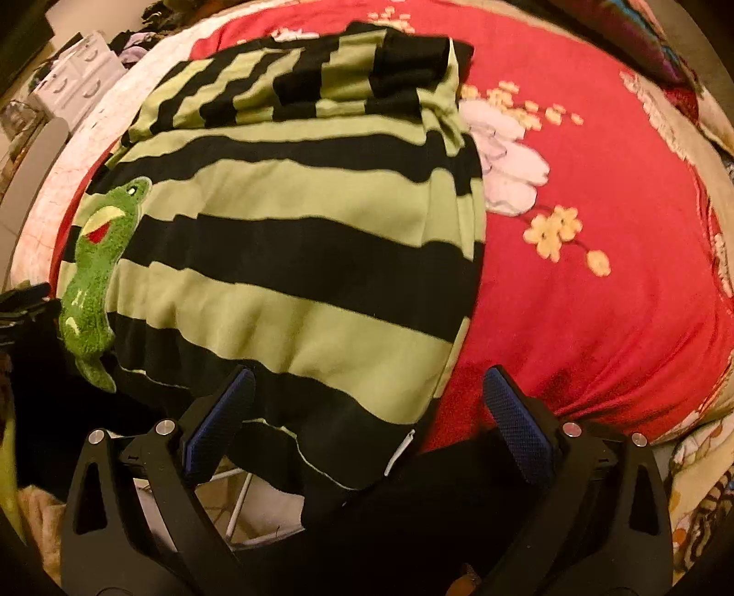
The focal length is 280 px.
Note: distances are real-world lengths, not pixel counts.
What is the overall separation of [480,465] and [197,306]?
17.6cm

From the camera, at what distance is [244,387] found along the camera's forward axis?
0.325ft

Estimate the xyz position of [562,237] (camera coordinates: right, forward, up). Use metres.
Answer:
(0.117, 0.137, 0.033)

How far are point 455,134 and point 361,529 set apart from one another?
0.24 metres

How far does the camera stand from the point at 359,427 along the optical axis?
0.404 feet

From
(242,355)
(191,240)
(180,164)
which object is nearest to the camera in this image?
(242,355)

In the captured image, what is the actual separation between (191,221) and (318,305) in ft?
0.39

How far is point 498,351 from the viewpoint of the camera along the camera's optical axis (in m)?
0.13

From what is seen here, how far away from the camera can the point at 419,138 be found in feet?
0.54

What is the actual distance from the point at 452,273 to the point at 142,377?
0.22 meters

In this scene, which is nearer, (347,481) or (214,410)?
(214,410)

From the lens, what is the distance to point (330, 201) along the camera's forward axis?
14.7cm

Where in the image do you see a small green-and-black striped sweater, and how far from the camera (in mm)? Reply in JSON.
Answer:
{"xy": [293, 239], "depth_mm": 145}

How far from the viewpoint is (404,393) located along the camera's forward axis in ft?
0.40

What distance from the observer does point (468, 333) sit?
0.13 m

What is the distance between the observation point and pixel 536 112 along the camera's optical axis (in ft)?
0.62

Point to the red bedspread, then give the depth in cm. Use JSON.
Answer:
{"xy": [596, 285], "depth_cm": 12.2}

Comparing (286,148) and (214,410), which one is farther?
(286,148)

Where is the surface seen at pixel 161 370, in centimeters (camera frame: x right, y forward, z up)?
(-13.7, 14.7, -5.2)
